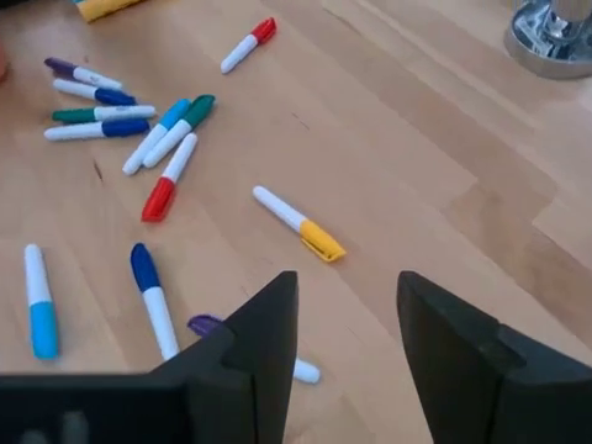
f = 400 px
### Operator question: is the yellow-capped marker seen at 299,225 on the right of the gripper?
No

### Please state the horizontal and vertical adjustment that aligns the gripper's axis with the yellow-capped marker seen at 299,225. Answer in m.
0.026 metres left, then 0.049 metres down

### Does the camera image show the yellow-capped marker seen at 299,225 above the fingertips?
Yes

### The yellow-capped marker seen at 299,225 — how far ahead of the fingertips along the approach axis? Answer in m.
Around 0.174 metres

